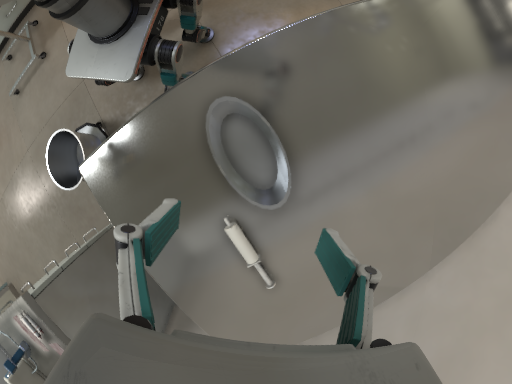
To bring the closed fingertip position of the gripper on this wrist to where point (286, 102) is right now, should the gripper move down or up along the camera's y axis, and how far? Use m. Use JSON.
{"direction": "up", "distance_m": 0.173}

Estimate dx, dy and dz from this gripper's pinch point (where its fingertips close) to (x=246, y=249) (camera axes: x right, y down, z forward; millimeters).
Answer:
(-13, 67, 214)

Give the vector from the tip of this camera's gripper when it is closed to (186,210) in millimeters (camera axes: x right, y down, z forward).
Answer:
(-118, 0, 216)

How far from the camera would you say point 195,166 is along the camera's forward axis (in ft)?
1.196

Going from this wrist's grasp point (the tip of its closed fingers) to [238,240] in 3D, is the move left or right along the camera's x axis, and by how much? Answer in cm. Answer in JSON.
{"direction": "left", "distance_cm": 2.6}

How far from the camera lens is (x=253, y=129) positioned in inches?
13.75

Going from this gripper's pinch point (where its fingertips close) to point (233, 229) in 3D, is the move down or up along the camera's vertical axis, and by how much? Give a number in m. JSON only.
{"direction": "down", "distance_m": 0.030}

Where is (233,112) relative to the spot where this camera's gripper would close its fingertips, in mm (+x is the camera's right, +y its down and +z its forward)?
(-31, -156, 170)

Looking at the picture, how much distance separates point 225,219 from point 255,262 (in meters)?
0.095

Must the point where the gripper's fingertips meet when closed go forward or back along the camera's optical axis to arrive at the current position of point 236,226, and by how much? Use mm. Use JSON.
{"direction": "forward", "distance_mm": 208}

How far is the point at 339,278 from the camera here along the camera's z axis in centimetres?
13.4

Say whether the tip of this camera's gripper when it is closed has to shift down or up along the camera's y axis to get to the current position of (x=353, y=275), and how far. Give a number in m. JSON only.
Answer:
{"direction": "down", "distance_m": 0.022}

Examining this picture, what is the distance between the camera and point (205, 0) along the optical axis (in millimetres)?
905

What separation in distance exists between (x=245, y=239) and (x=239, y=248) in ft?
0.062

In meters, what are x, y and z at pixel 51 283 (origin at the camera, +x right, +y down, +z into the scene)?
(-0.693, 0.310, 0.508)

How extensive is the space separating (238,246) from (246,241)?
1.6 cm

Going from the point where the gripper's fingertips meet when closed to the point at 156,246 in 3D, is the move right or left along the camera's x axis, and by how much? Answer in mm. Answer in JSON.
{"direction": "left", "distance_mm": 56}

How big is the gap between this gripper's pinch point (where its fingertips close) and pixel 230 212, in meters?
0.223

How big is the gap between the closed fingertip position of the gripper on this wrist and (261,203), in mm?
182

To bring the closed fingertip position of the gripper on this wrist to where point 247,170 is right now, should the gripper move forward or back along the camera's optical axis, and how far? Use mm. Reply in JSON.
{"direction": "forward", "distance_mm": 198}
